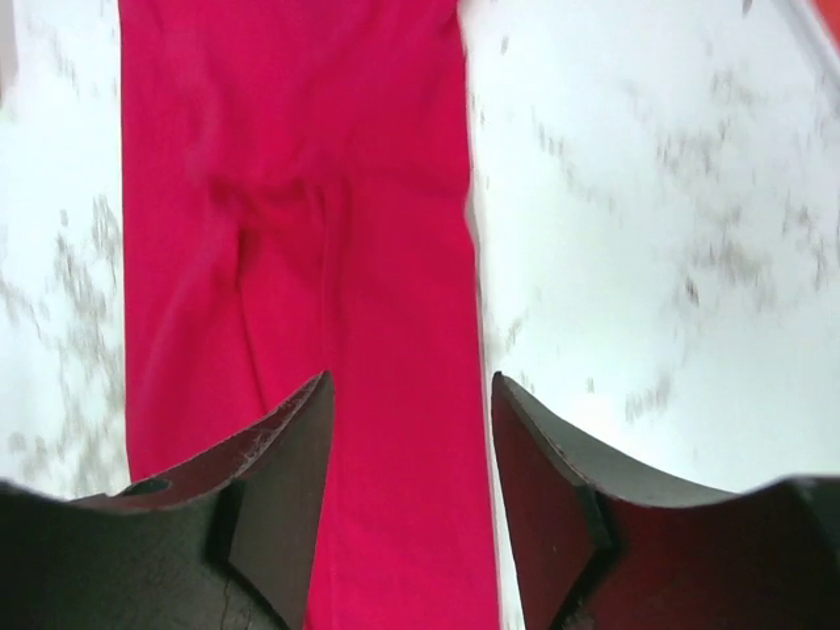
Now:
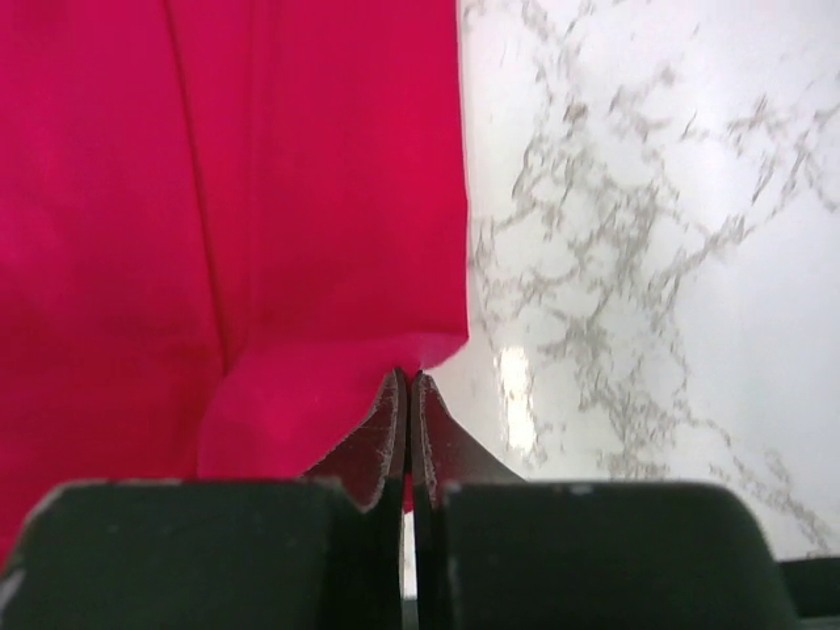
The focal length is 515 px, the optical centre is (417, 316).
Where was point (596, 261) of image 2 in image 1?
out of view
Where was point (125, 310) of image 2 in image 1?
out of view
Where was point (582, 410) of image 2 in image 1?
out of view
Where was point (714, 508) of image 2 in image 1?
on the gripper
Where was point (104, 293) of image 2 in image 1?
out of view
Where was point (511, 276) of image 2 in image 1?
out of view
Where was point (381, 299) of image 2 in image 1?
out of view
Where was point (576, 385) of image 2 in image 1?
out of view
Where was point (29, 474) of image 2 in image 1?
out of view
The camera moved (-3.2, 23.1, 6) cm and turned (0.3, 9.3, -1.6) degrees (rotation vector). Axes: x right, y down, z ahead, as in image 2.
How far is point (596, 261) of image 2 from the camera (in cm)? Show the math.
Same point in image 1: out of view, so can't triangulate
Depth ~ 25.1 cm
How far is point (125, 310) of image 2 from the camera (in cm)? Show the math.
Same point in image 1: out of view, so can't triangulate
Depth ~ 24.8 cm
